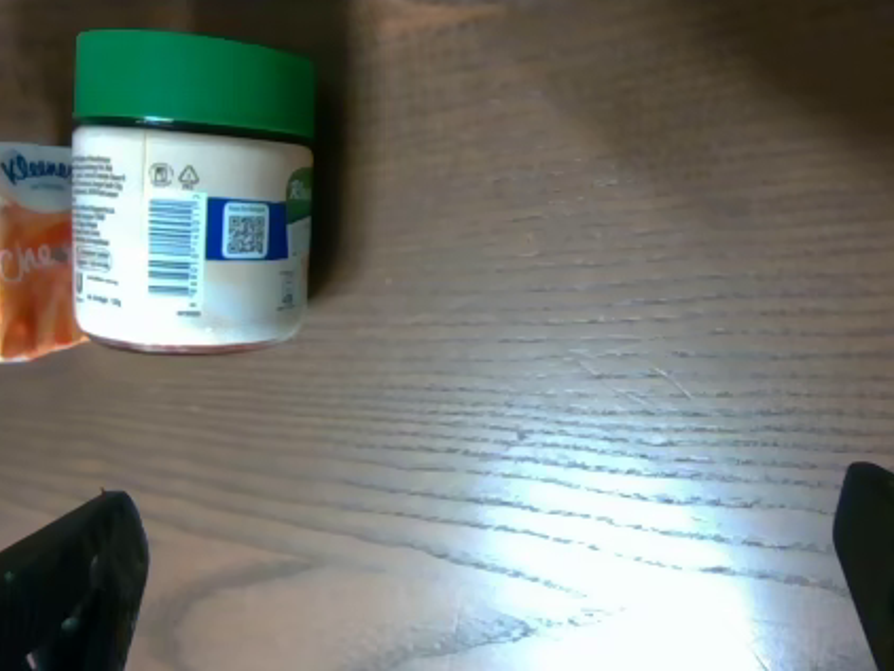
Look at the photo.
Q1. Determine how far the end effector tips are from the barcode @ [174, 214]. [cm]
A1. 12.4

